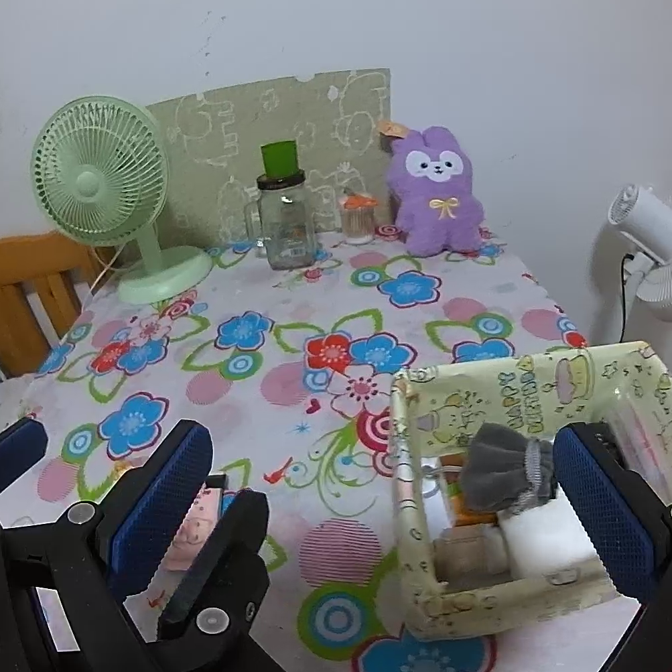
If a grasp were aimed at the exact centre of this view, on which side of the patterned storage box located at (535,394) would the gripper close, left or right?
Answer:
left
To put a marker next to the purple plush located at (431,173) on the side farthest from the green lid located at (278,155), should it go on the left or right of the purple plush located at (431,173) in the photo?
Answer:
right
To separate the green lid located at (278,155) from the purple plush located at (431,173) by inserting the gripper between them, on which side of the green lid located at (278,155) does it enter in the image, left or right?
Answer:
right
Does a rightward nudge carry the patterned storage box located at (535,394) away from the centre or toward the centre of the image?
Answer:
away from the centre
